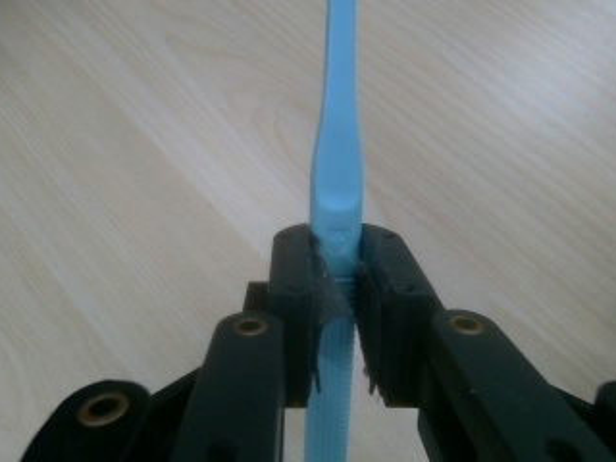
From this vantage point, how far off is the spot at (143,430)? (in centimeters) 5 cm
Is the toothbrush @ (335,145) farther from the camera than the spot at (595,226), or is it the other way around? the spot at (595,226)
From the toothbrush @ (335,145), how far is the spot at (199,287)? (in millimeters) 122 mm
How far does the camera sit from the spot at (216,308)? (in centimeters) 19 cm
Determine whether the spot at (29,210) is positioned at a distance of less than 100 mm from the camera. no
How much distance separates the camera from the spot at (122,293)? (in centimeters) 19 cm
